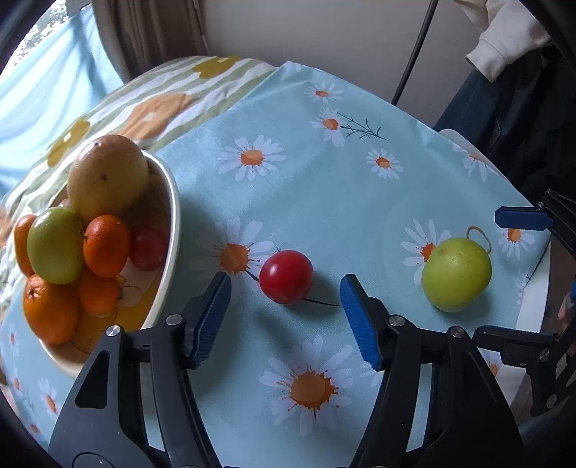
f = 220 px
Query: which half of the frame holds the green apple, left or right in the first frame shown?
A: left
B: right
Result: B
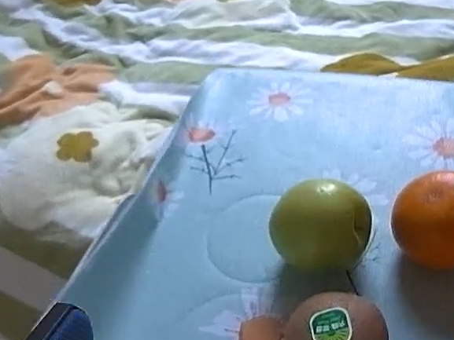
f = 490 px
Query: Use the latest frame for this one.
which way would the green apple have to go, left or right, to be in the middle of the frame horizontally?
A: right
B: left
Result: B
